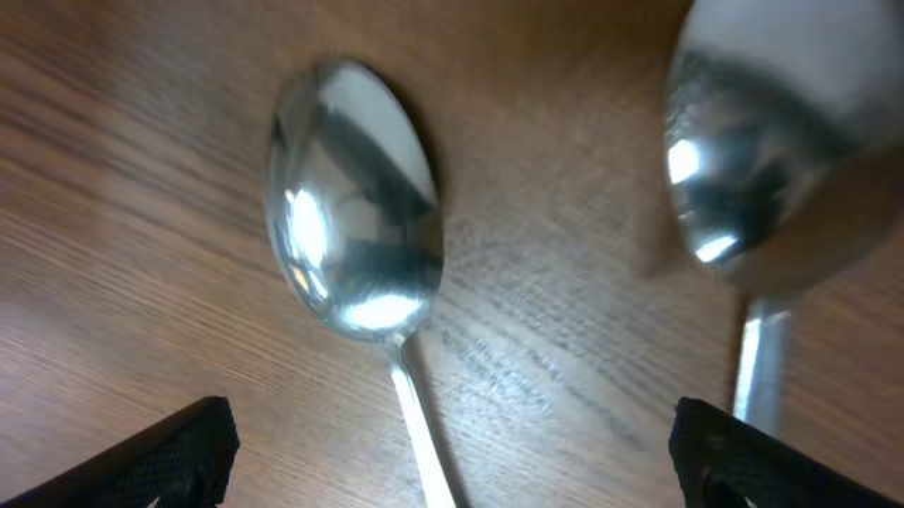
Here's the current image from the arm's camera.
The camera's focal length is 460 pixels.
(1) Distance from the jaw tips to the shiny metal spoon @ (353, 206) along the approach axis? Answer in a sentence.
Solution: In the gripper's forward direction, the gap from the tips to the shiny metal spoon @ (353, 206) measures 2.6 cm.
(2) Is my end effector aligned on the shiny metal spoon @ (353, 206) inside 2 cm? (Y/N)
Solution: N
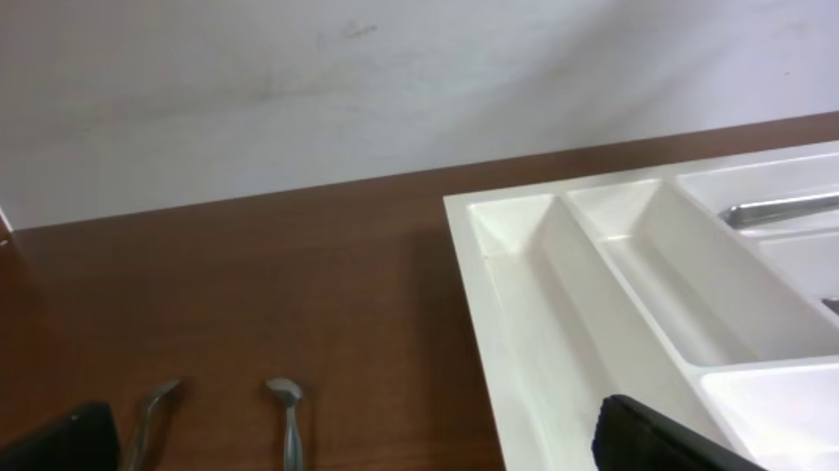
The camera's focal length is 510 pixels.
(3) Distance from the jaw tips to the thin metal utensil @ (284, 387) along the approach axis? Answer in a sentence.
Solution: In the gripper's forward direction, the gap from the tips to the thin metal utensil @ (284, 387) measures 18.7 cm.
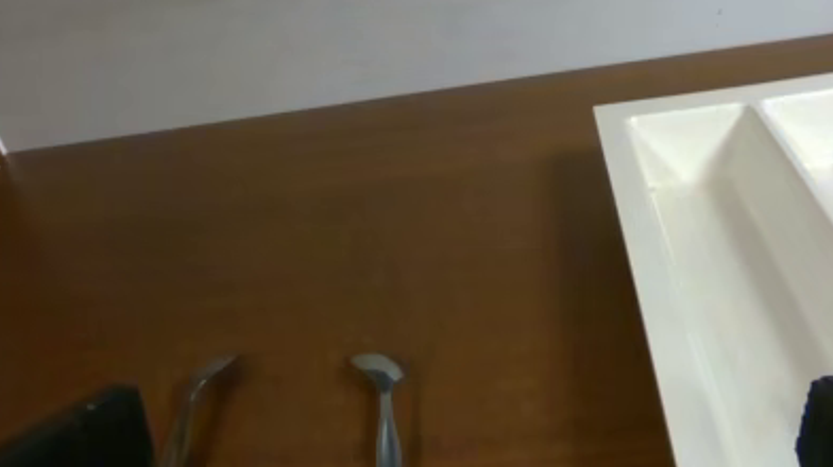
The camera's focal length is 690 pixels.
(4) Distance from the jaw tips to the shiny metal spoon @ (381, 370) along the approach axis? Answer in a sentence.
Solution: In the gripper's forward direction, the gap from the tips to the shiny metal spoon @ (381, 370) measures 18.5 cm.
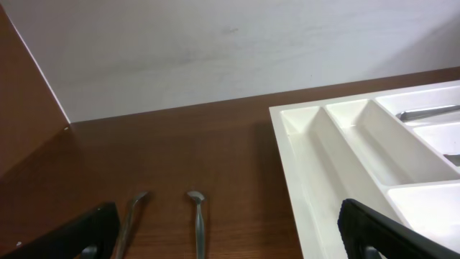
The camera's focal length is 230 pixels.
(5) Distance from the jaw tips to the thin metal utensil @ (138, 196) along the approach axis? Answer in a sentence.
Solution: In the gripper's forward direction, the gap from the tips to the thin metal utensil @ (138, 196) measures 20.1 cm.
